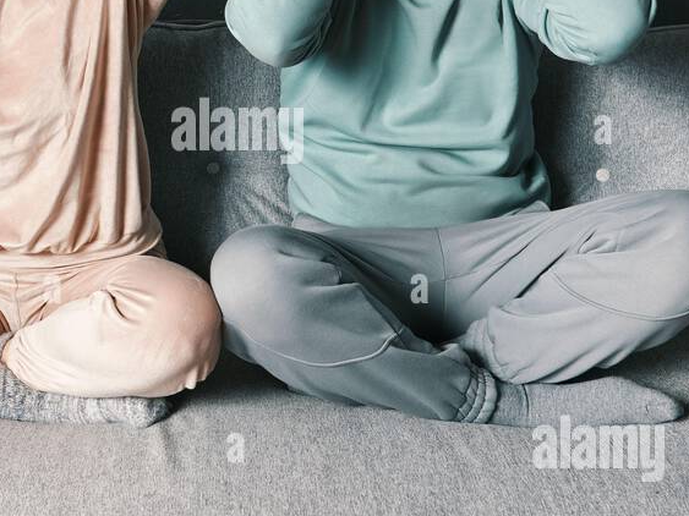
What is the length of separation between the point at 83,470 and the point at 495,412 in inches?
20.7

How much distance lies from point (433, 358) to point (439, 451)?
0.14m

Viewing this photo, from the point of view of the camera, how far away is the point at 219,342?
151cm

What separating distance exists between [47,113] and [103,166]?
0.36ft

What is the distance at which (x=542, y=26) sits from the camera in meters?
1.69

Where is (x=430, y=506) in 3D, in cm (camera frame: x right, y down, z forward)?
(9, 27, 130)

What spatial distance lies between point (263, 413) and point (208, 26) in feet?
2.19

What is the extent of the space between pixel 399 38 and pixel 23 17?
551 millimetres

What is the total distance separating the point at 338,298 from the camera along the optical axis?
1.48 metres

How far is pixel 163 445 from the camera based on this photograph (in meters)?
1.40

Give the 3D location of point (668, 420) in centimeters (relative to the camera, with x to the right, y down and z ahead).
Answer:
(40, 20, 151)

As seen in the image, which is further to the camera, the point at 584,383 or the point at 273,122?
the point at 273,122

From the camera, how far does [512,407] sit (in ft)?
5.03

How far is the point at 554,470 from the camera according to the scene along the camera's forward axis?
1408mm

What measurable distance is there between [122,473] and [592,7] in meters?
0.86

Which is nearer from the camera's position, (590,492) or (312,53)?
(590,492)

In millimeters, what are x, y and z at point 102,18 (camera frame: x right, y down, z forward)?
(-340, -336, 1607)

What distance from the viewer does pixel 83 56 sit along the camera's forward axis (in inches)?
63.4

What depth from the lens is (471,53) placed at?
1742 mm

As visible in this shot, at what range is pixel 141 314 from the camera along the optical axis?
4.76 ft

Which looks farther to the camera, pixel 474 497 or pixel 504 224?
pixel 504 224
